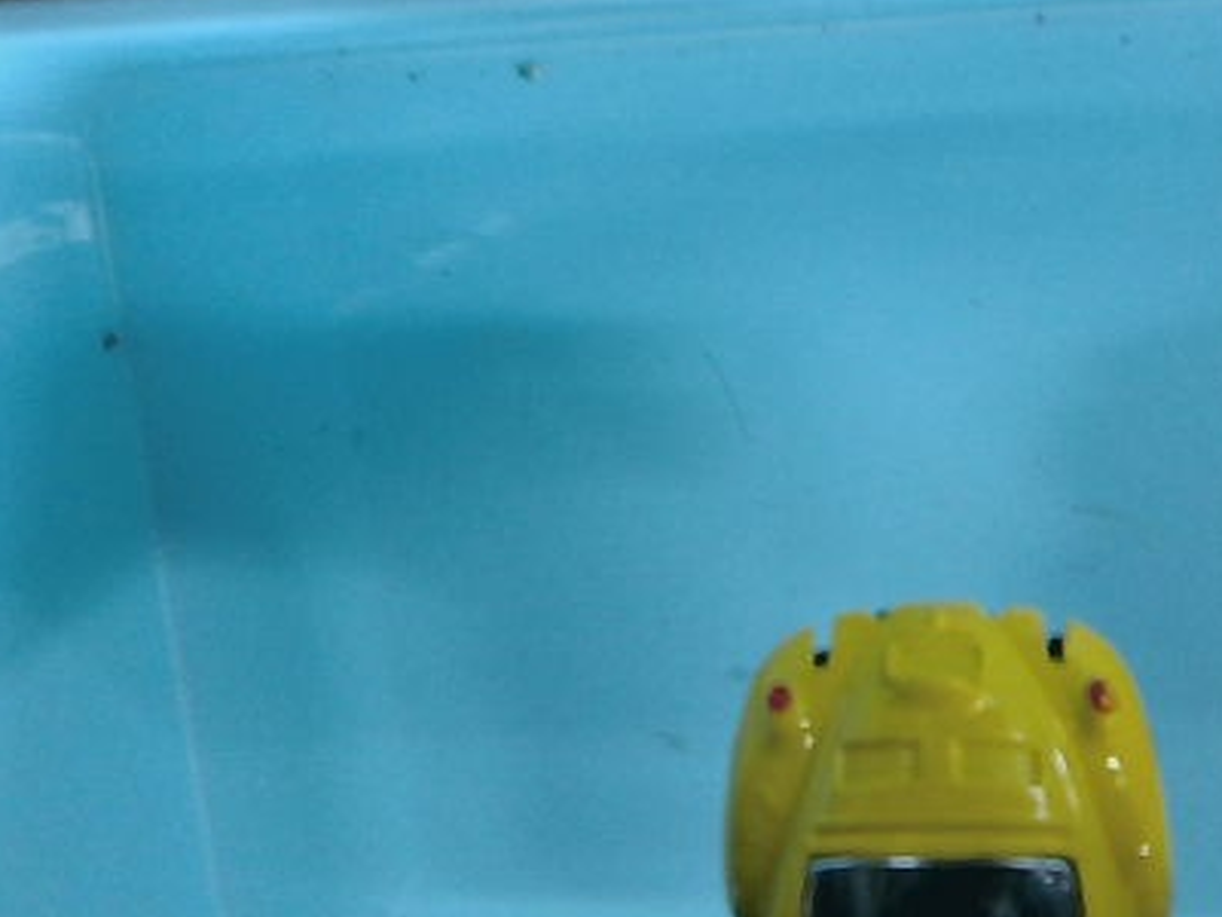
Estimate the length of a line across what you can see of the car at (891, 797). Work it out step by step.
Real span ≈ 4.2 cm
Edge pixels: (731, 797), (1165, 797)
Span in the image = 1165 − 731 = 434 px
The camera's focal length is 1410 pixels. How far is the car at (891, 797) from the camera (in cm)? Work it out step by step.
Distance = focal length × real span / span in the image = 1410 × 4.2 / 434 = 13.6 cm
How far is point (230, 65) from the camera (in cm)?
21.7
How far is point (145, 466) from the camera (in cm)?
23.2
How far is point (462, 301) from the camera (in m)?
0.224
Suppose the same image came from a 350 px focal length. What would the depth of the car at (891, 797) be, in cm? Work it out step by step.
Distance = focal length × real span / span in the image = 350 × 4.2 / 434 = 3.4 cm
